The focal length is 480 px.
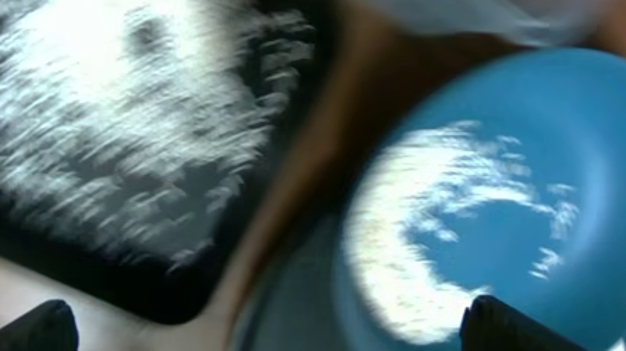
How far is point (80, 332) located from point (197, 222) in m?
0.093

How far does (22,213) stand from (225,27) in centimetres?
15.2

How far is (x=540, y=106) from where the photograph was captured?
0.281 m

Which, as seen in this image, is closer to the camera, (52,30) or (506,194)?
(52,30)

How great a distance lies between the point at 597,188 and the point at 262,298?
0.215 meters

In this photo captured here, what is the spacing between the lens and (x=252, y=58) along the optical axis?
26.5 centimetres

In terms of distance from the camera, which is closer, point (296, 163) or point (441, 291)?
point (296, 163)

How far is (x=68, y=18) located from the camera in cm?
23.8

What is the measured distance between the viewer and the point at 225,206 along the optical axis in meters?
0.275

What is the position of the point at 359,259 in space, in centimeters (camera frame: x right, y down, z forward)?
(2.5, 4.7, 27.6)

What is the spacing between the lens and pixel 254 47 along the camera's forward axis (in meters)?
0.264

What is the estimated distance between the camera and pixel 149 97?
0.837ft

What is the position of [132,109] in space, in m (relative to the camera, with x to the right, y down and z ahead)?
(-0.100, -0.036, 0.254)

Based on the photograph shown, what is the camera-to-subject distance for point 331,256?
0.291 m

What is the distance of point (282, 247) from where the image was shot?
0.286m

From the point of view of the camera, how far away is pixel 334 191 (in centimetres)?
29.0

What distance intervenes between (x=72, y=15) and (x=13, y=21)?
3.0 cm

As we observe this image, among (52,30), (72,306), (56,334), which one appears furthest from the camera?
(72,306)

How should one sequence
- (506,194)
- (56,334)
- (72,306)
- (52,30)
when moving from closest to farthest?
1. (56,334)
2. (52,30)
3. (72,306)
4. (506,194)

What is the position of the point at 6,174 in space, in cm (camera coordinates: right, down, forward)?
(-16.6, -0.1, 24.4)

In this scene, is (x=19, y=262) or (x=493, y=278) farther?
(x=493, y=278)

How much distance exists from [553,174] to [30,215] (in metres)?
0.307
